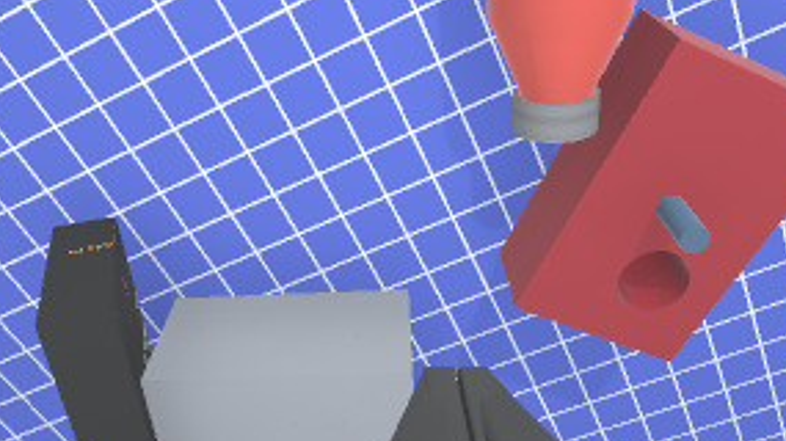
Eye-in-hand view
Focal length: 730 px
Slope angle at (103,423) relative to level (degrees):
17
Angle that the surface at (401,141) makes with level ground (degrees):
0
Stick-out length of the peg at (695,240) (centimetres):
2.4
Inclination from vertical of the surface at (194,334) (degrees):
0
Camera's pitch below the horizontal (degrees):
62
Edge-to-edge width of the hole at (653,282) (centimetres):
2.7
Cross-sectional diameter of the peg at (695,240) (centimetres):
1.0
